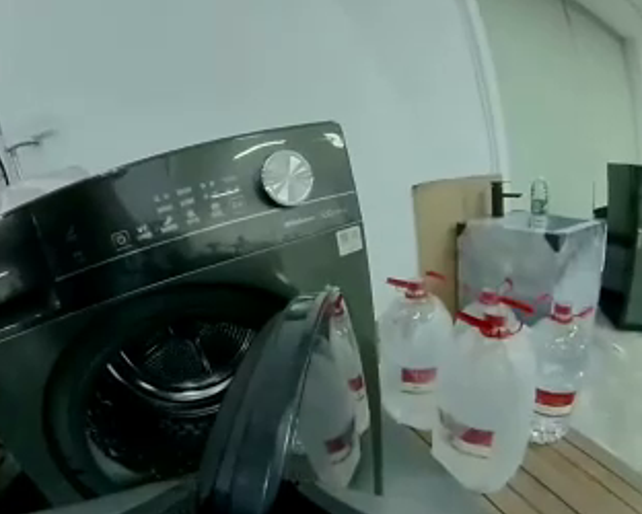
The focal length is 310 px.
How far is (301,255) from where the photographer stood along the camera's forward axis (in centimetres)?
39.2

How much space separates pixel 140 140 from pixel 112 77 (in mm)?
245

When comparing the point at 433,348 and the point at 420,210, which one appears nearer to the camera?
the point at 433,348

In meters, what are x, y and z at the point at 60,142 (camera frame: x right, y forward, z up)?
(-0.803, 0.799, 0.425)

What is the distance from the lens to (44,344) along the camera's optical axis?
0.847 ft

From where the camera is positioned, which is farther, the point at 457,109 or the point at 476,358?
the point at 457,109

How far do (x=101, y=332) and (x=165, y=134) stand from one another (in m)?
0.870

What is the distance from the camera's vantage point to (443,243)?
1.471 m

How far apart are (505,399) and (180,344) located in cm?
74.4

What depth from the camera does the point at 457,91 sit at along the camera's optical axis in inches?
57.86

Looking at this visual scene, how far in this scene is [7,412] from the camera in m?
0.234

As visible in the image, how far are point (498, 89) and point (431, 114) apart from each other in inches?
20.19

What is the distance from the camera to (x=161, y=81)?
0.926 meters

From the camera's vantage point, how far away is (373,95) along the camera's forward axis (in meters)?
1.271

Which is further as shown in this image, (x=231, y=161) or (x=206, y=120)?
(x=206, y=120)

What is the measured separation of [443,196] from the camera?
1449 millimetres

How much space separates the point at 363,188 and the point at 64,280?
114.9cm

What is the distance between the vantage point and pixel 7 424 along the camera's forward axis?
233mm

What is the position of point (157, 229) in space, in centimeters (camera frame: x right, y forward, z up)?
(-17.3, 31.0, 3.6)

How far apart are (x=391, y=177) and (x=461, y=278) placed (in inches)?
22.47

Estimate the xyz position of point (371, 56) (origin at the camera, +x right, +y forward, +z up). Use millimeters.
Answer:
(228, 1250, 821)

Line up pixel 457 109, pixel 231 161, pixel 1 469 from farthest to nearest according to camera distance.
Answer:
pixel 457 109 > pixel 1 469 > pixel 231 161

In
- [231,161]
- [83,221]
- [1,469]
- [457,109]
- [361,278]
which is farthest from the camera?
[457,109]
